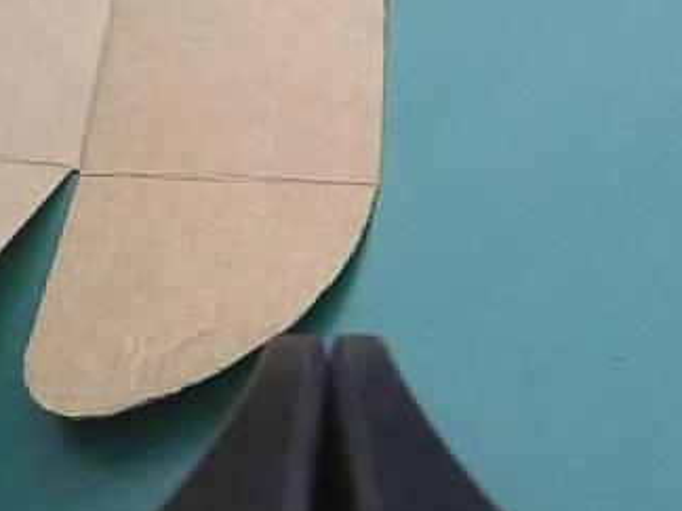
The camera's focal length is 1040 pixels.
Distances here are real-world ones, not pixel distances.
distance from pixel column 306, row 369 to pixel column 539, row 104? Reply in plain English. Straight-line distance, pixel column 306, row 369 to pixel column 539, row 104: 256 millimeters.
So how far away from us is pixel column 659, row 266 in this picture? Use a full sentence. The depth at pixel column 659, row 266 is 319 millimeters.
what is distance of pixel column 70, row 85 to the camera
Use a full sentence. Pixel column 70, row 85 is at a depth of 355 millimeters.
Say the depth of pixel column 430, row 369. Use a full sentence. From the lens, pixel column 430, row 369 is about 308 millimeters away.
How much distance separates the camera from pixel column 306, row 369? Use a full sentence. From the lens, pixel column 306, row 369 is about 109 millimeters away.
